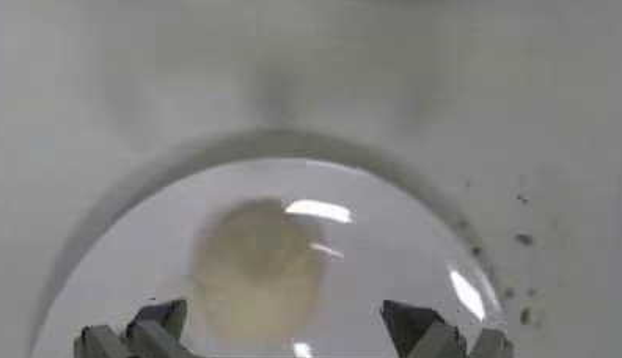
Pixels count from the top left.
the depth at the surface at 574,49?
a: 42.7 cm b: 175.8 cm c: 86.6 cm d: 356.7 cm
a
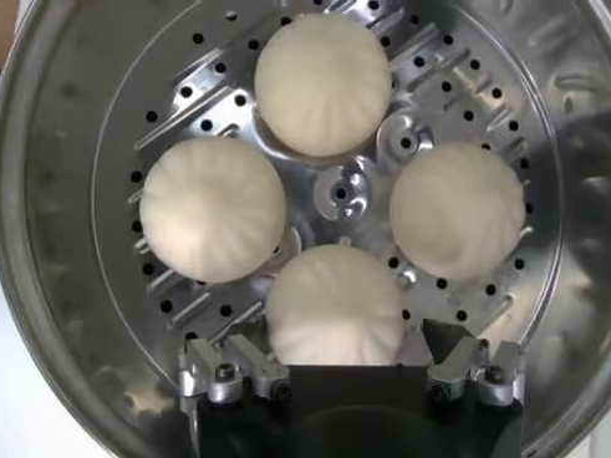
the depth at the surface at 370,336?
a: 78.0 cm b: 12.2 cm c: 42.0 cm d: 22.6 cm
d
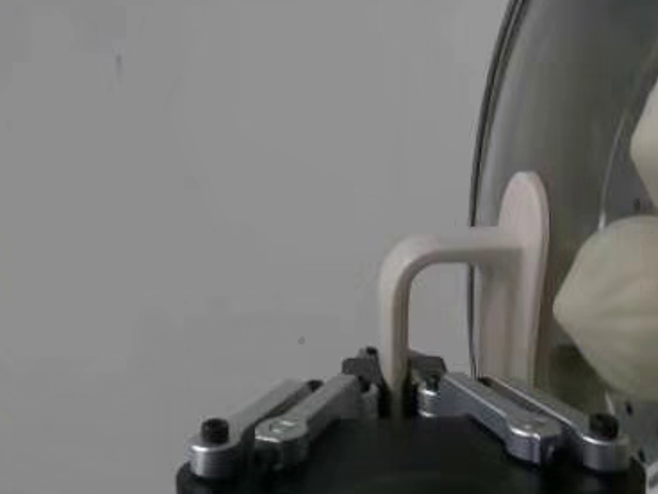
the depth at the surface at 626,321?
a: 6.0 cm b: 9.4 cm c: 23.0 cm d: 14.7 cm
c
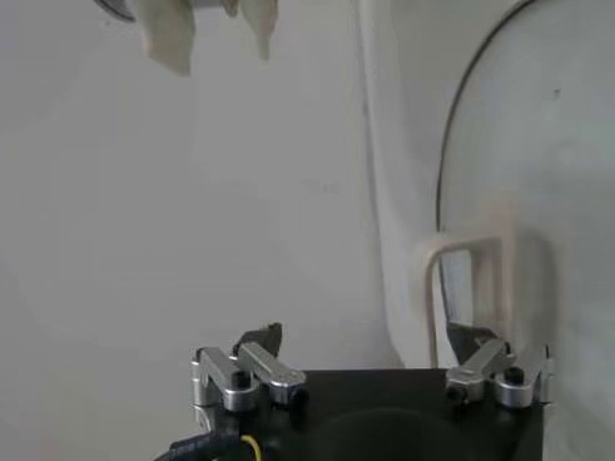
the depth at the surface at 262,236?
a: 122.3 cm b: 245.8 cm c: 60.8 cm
c
